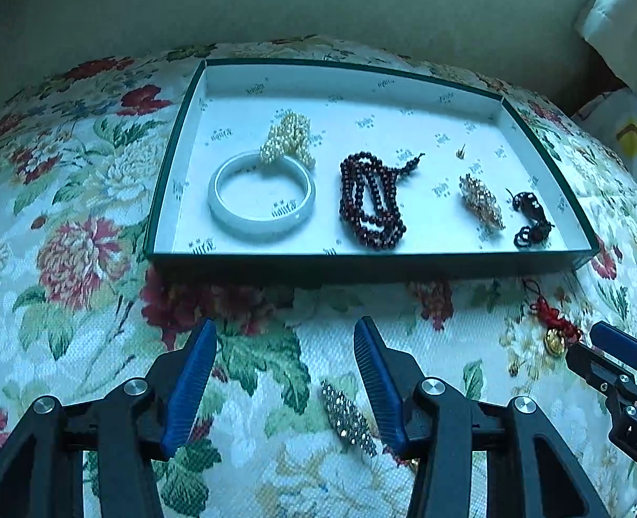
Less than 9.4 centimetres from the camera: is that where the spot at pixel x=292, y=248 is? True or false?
False
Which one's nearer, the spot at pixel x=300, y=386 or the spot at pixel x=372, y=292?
The spot at pixel x=300, y=386
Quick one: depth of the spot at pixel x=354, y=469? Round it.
13 centimetres
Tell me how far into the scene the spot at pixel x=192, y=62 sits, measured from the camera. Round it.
34 centimetres
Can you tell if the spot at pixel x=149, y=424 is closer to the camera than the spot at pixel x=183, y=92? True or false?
True
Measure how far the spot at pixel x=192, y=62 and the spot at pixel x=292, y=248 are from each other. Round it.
32 centimetres
